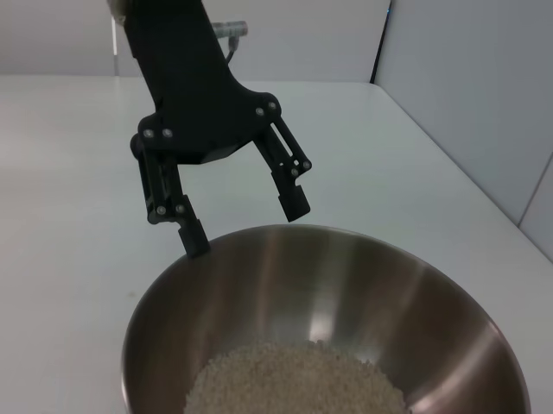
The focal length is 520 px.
### From the camera's viewpoint, is the surface at (x=82, y=302) closer in than the surface at (x=241, y=191)? Write 1 for yes and 0 for no.
1

### From the camera's viewpoint, is the surface at (x=111, y=149) closer in than the surface at (x=427, y=23)? Write 1 for yes and 0 for no.
1

### From the camera's viewpoint, is the surface at (x=400, y=181) closer in than the bowl at (x=415, y=285)? Write 1 for yes and 0 for no.
0

### From the camera's viewpoint, is the surface at (x=506, y=130) closer in than the surface at (x=365, y=114)? Write 1 for yes and 0 for no.
1

